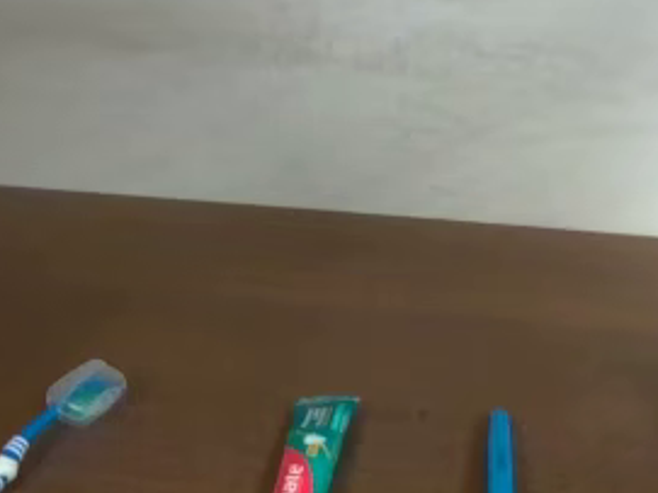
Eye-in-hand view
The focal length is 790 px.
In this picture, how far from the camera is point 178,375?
The depth is 43.3 centimetres.
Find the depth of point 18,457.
Depth: 35.8 centimetres.
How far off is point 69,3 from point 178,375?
Around 32.2 centimetres.
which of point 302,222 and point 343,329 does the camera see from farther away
It would be point 302,222.
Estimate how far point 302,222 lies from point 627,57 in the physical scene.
It comes to 26.6 centimetres.
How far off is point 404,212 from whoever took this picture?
Maybe 63.3 centimetres.
